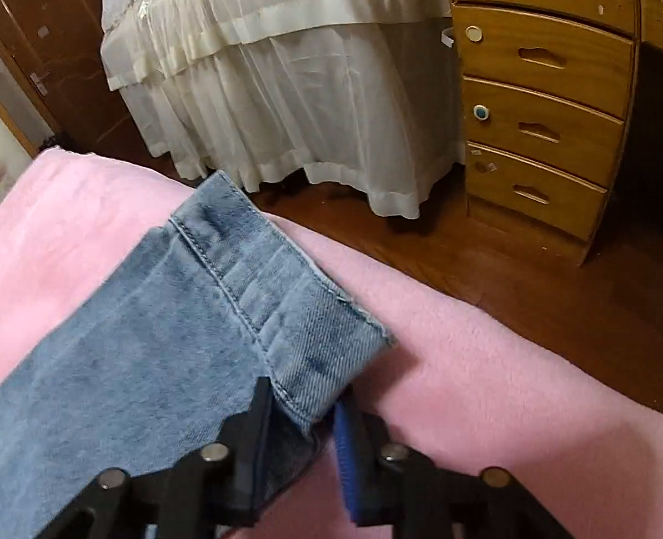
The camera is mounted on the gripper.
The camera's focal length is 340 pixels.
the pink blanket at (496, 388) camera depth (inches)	3.9
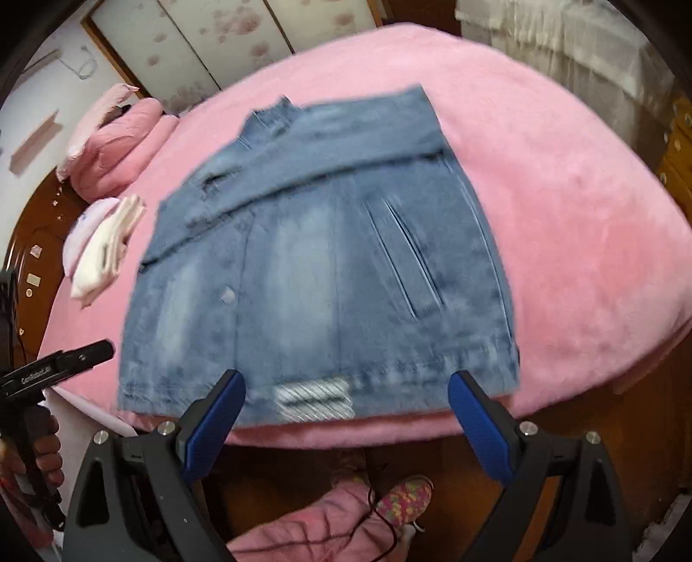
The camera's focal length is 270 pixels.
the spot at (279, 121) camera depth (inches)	17.6
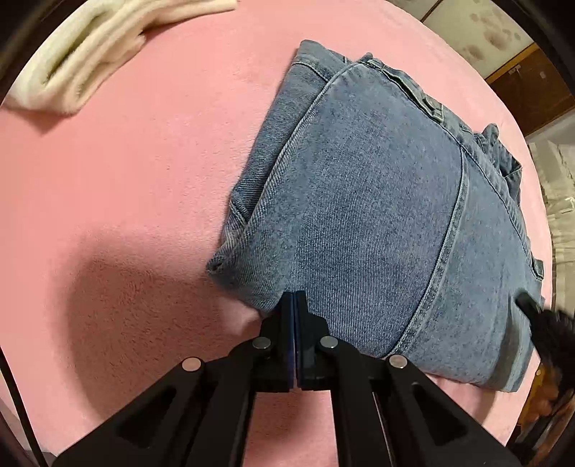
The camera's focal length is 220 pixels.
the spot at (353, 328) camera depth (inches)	5.1
